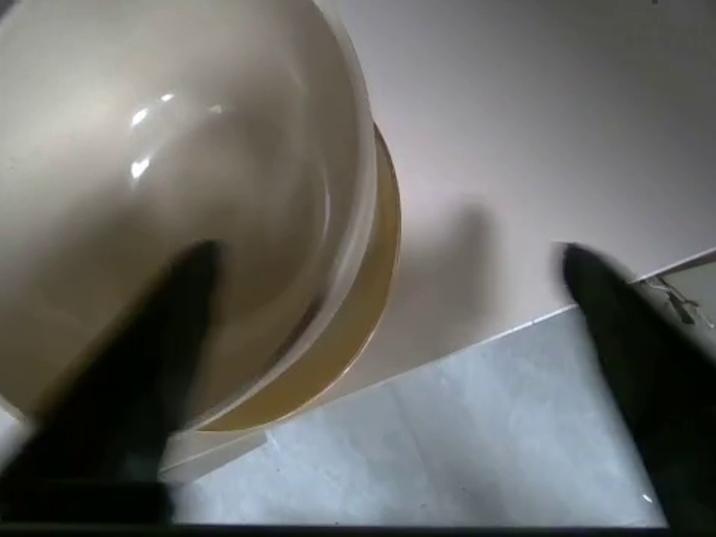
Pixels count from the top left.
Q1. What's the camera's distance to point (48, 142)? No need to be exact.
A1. It's roughly 16 centimeters from the lens.

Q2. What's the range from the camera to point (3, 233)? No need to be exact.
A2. Somewhere near 16 centimeters.

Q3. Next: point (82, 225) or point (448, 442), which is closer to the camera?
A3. Closer: point (82, 225)

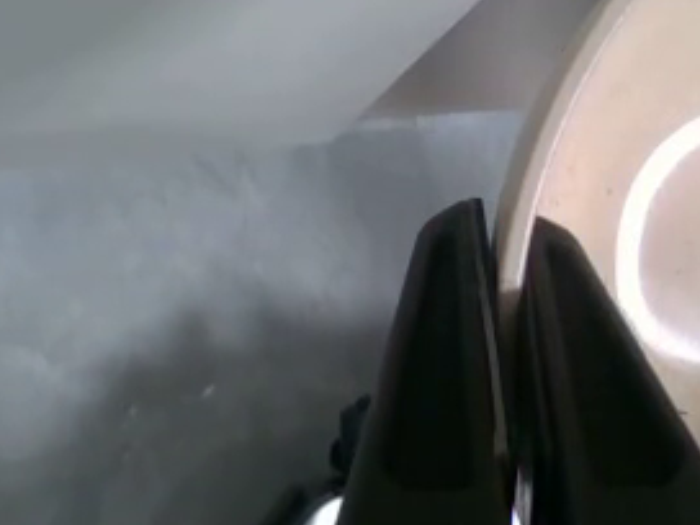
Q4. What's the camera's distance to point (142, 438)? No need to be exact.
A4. It's roughly 72 centimeters from the lens.

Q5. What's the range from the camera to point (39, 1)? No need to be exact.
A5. Somewhere near 31 centimeters.

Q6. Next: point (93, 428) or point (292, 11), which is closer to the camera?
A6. Closer: point (292, 11)

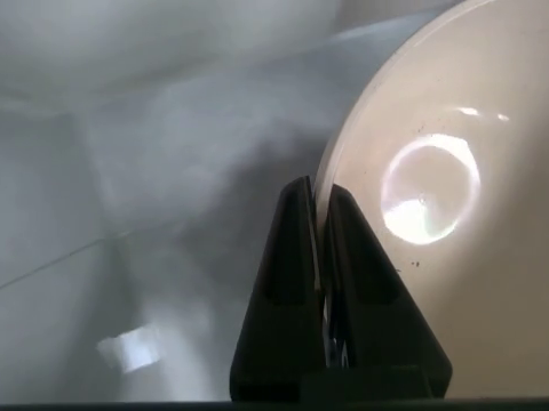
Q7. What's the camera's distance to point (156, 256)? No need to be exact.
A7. It's roughly 69 centimeters from the lens.

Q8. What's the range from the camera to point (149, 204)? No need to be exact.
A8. Somewhere near 68 centimeters.

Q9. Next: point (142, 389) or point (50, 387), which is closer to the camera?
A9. Closer: point (50, 387)

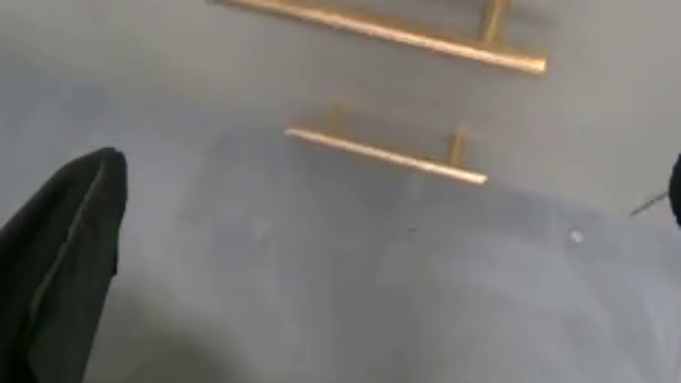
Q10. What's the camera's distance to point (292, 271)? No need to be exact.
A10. It's roughly 70 centimeters from the lens.

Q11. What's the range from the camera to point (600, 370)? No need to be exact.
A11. Somewhere near 66 centimeters.

